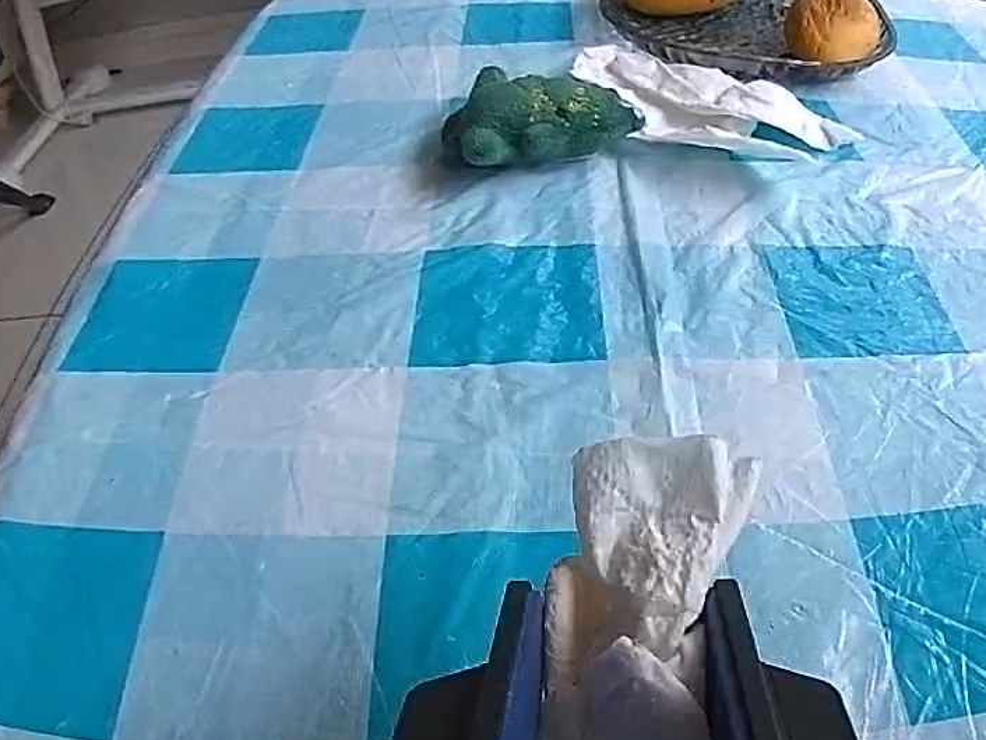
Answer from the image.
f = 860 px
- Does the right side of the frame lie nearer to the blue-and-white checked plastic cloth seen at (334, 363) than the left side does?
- No
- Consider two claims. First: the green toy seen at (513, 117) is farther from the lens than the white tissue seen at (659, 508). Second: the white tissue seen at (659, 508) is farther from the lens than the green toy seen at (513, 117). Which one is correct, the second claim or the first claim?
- The first claim
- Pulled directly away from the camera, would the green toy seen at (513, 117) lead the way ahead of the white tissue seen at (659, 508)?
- Yes
